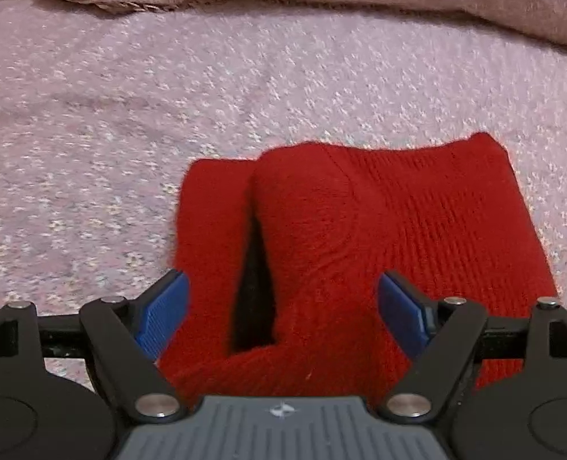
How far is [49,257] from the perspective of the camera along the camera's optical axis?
27.6 centimetres

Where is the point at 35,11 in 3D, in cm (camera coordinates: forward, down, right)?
(49.9, -31.7, -37.8)

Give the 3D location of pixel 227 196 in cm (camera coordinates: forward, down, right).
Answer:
(27.5, -2.2, -3.6)

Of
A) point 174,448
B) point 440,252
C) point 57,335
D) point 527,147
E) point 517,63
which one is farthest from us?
point 517,63

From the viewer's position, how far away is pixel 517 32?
57.3cm

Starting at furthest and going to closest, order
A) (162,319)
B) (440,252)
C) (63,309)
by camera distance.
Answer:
(63,309) → (440,252) → (162,319)

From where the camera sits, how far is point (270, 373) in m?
0.14

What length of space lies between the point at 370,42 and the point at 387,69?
0.06 metres

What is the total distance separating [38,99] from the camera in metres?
0.38

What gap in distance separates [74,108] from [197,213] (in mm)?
218

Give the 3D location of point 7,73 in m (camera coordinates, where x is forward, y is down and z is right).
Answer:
(0.403, -0.175, -0.329)

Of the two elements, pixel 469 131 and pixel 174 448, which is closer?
pixel 174 448

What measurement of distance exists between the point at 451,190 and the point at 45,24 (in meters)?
0.56

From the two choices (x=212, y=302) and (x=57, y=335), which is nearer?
(x=57, y=335)

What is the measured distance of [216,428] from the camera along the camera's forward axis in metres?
0.06

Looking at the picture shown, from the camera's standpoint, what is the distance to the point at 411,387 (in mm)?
68

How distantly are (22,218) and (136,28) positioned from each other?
0.31 metres

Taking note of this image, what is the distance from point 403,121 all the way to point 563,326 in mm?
361

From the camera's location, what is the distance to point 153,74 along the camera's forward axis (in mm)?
421

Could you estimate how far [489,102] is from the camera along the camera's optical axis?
45.0 centimetres

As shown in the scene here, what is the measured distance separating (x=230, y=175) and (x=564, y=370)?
0.832 ft

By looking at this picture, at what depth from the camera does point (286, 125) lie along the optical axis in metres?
0.39

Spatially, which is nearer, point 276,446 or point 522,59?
point 276,446
